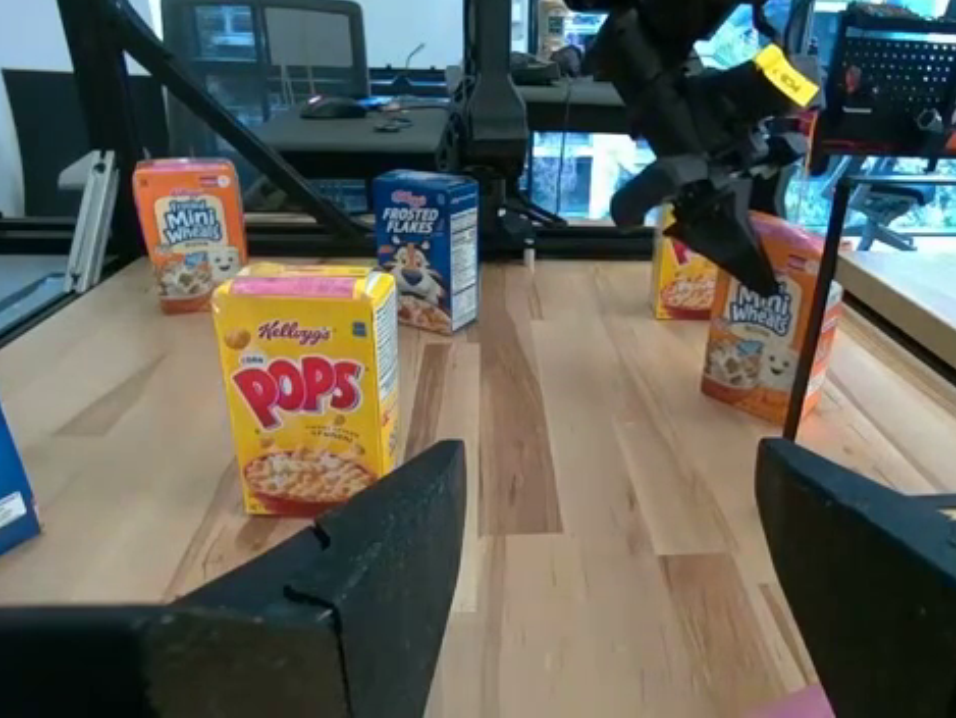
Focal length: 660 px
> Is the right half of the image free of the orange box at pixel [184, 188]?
Yes.
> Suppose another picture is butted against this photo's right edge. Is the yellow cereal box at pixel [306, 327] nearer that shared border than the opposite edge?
No.
